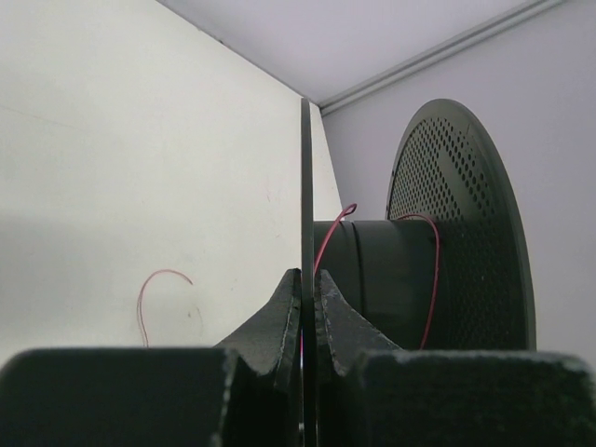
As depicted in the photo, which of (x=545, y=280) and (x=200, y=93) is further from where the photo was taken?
(x=545, y=280)

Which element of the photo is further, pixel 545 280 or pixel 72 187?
pixel 545 280

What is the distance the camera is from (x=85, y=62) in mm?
491

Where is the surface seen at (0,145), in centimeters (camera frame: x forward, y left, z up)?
(38.3, 27.5, 7.2)

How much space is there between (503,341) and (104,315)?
395mm

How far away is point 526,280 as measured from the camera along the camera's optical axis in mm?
115

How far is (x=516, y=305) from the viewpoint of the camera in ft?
0.378

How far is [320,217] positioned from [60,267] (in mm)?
557

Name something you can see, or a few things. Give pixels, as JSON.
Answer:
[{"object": "thin red strand", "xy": [437, 266]}]

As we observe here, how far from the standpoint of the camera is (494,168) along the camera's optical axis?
0.132 meters

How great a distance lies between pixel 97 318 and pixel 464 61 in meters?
0.854

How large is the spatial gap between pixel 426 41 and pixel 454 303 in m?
0.868

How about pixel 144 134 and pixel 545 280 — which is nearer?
pixel 144 134

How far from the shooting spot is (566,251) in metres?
0.715

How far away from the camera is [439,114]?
0.562ft

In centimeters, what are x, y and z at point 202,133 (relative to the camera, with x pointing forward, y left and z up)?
(63.2, 14.7, 13.8)

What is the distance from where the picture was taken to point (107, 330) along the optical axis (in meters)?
0.411

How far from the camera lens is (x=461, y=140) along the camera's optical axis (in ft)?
0.500
